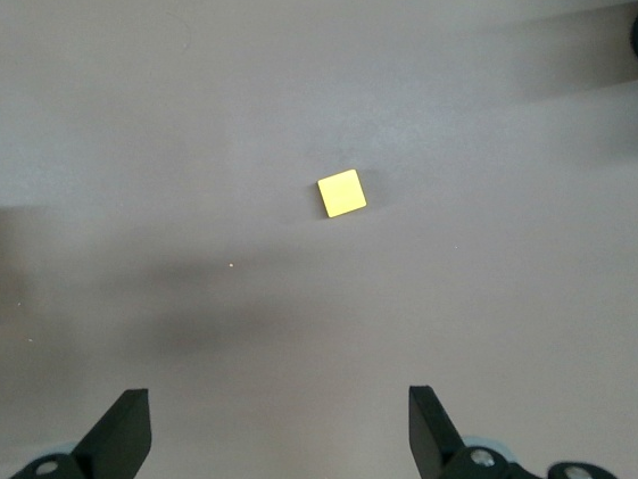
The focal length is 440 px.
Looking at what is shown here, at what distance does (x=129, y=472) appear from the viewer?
13.0cm

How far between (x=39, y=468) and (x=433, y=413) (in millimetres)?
102

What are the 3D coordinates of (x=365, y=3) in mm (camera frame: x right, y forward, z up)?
(60, 564, 305)

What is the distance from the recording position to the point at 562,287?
0.61m

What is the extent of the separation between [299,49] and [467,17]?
0.726ft

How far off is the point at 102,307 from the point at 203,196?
21.7 cm

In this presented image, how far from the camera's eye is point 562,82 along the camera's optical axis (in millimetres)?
576

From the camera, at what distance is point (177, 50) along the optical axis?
1.876ft

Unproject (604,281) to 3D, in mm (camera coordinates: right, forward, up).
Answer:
(393, 611, -58)

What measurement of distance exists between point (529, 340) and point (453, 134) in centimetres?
30.7

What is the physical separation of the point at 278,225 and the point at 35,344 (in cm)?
39.5

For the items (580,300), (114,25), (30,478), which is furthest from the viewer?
(580,300)

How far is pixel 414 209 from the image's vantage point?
59.9 centimetres

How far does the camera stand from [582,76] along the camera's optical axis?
1.887 ft

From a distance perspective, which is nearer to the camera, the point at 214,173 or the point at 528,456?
the point at 214,173

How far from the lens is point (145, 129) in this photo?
1.920 feet

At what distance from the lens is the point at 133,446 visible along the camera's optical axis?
0.449ft

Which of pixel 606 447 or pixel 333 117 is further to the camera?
pixel 606 447

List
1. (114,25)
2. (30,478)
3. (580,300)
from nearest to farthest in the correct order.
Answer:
(30,478) → (114,25) → (580,300)

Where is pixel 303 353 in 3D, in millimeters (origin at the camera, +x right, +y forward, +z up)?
(-23, 626, -161)

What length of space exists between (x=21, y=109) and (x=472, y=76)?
1.992ft

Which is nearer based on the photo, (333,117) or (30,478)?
(30,478)

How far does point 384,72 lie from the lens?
1.888 feet
